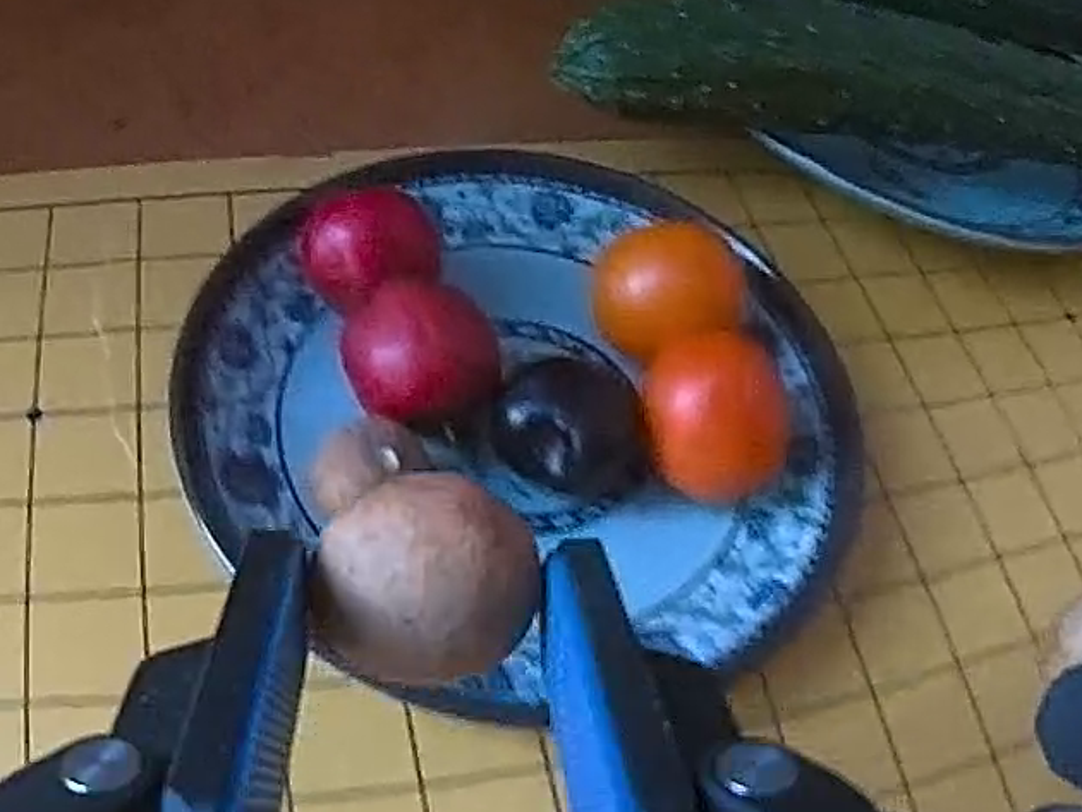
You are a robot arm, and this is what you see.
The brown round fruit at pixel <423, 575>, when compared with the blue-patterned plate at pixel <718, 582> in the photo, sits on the left.
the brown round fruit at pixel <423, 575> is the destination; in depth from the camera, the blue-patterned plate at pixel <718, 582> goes closer
